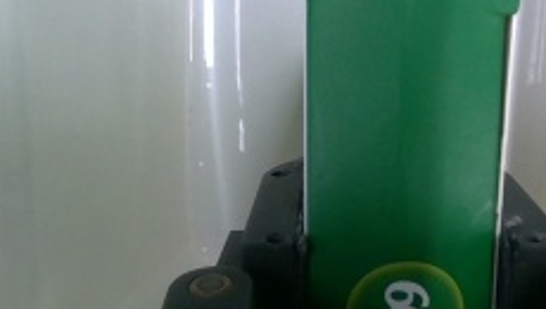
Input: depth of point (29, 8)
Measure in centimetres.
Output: 22.2 cm
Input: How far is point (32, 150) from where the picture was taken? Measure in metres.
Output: 0.230 m
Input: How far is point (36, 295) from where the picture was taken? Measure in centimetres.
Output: 23.9 cm
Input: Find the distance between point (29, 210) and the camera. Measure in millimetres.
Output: 234 mm
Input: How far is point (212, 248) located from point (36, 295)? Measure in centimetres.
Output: 8.2 cm
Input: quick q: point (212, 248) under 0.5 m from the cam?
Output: yes
